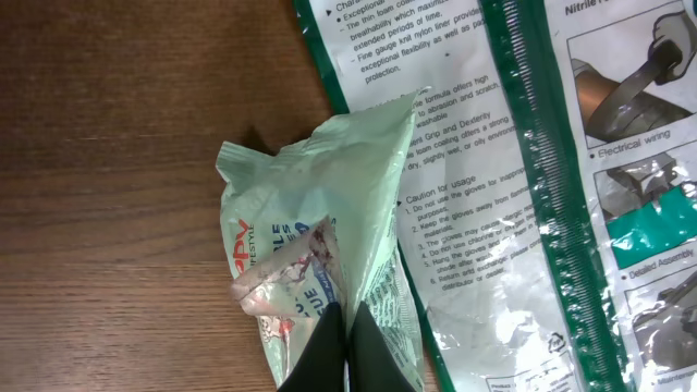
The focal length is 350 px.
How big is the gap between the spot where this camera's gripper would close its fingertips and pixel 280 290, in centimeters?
2.9

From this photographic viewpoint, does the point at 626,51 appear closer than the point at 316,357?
No

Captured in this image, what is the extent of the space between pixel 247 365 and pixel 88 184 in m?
0.092

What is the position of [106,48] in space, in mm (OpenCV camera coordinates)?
(-84, -51, 120)

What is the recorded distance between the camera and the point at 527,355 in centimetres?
13.9

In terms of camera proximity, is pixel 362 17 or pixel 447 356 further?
pixel 447 356

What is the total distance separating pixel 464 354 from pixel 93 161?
15.9cm

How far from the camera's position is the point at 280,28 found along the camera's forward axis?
0.124 meters

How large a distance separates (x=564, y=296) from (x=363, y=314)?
9.4 centimetres

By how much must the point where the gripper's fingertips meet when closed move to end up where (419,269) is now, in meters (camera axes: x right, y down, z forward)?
(0.027, -0.006, 0.038)

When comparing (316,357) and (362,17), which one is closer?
(316,357)

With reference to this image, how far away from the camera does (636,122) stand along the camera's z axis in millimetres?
123

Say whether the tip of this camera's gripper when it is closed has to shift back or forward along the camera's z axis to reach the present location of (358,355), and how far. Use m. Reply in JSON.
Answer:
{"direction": "back", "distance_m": 0.026}

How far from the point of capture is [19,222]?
127 mm

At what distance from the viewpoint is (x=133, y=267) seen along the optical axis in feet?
0.438

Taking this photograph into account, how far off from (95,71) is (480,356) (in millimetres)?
179

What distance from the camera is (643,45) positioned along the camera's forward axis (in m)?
0.118

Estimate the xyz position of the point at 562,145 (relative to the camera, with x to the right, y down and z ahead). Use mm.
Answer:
(75, -18, 124)

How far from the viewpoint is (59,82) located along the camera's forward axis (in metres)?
0.121

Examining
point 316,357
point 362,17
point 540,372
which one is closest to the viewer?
point 316,357

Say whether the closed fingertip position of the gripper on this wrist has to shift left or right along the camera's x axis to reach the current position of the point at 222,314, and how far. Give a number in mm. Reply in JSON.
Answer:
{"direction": "left", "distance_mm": 49}

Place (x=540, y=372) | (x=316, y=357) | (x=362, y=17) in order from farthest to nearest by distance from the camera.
(x=540, y=372) → (x=362, y=17) → (x=316, y=357)

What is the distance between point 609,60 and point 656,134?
3.2 centimetres

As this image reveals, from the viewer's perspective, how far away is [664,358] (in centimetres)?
14.1

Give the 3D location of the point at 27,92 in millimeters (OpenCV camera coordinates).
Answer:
(-111, -36, 120)

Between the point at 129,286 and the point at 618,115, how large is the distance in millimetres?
190

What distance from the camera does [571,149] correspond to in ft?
0.408
